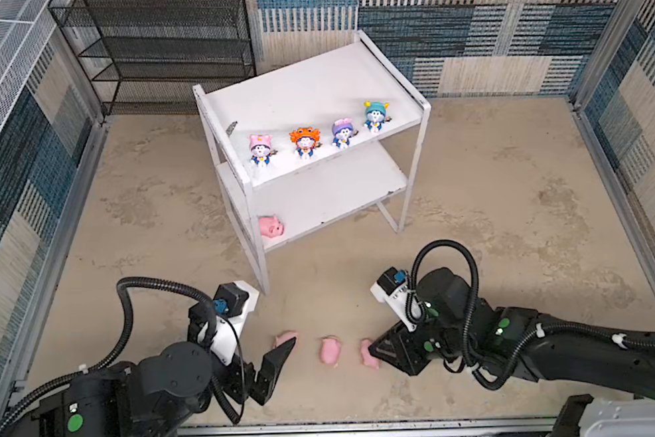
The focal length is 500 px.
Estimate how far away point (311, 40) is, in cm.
113.9
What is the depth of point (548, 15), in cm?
109.8
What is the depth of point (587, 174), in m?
1.104
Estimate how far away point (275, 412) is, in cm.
80.0
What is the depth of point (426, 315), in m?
0.796
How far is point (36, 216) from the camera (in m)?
1.007
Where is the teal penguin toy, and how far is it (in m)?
(375, 113), 0.701 m
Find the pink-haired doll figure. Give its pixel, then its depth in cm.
(260, 150), 66.4 cm
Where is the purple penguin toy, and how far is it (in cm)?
(342, 129), 68.1 cm
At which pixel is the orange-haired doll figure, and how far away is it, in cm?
(305, 139), 67.1 cm
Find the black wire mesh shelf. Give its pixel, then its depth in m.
(144, 36), 1.119 m
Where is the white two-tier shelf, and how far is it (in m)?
(308, 141), 0.672 m
